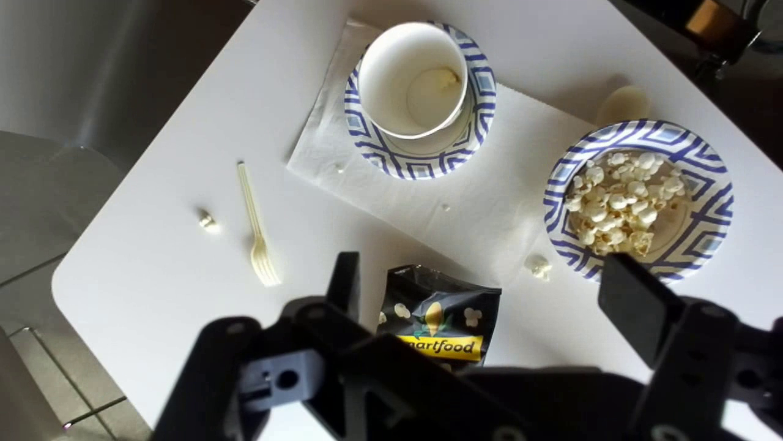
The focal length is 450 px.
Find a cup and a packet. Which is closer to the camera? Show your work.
Cup: pixel (411, 80), depth ≈ 38.3 cm
Packet: pixel (438, 310), depth ≈ 44.4 cm
Depths: 38.3 < 44.4
Closer: cup
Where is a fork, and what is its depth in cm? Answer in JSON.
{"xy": [259, 253], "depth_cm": 53.5}
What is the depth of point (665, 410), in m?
0.07
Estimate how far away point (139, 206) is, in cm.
59.1
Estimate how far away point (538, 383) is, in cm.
9.4
